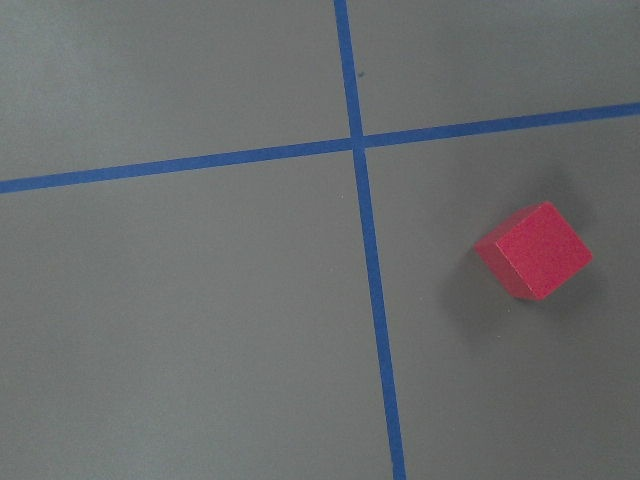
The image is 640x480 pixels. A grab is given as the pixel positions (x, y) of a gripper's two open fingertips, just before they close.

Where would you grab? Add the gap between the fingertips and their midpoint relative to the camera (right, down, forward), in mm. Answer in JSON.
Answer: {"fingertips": [[479, 281], [566, 215]], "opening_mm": 82, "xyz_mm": [153, 5, 350]}

